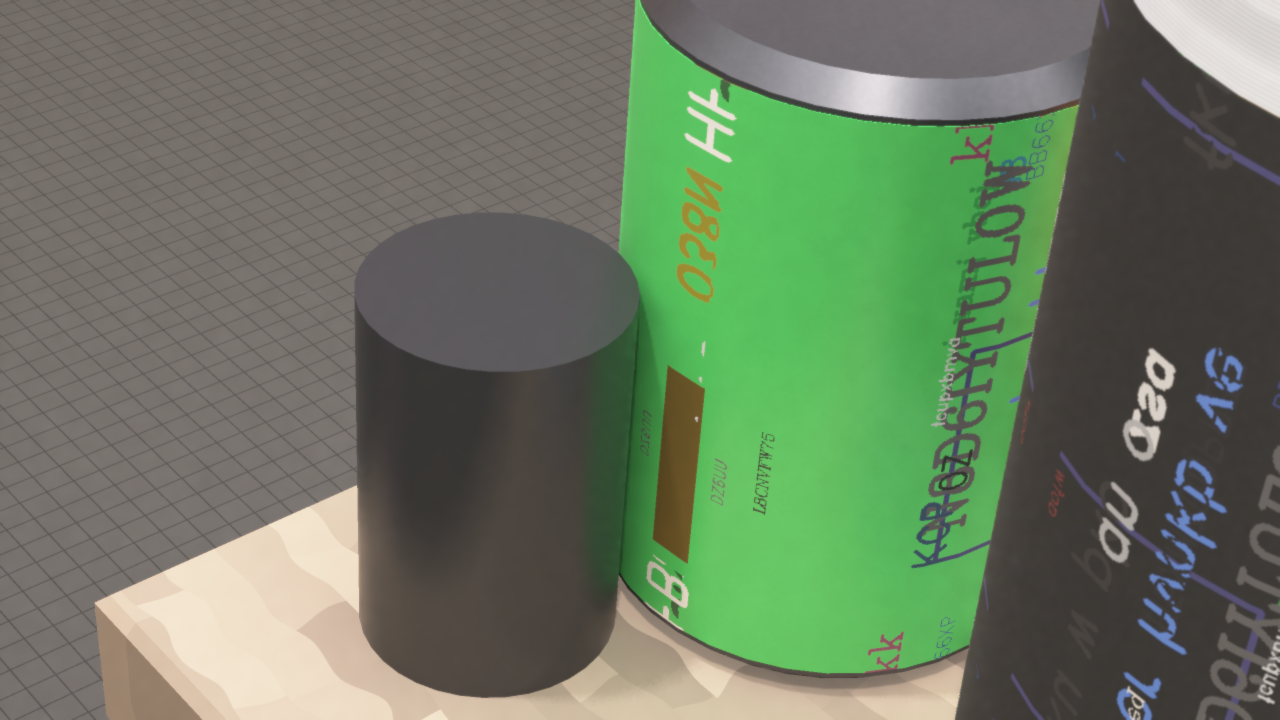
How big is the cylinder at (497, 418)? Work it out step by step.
Actual size ≈ 7.7 cm
Edge pixels: (497, 212), (497, 697)
Size in the image = 697 − 212 = 485 px
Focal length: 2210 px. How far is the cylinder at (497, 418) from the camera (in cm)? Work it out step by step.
Distance = focal length × actual size ÷ size in the image = 2210 × 7.7 ÷ 485 = 35.1 cm
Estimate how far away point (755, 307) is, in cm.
31.7
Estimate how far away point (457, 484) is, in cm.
32.5
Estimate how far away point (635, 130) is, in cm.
32.8
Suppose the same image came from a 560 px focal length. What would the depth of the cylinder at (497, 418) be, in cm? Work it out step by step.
Distance = focal length × actual size ÷ size in the image = 560 × 7.7 ÷ 485 = 8.9 cm
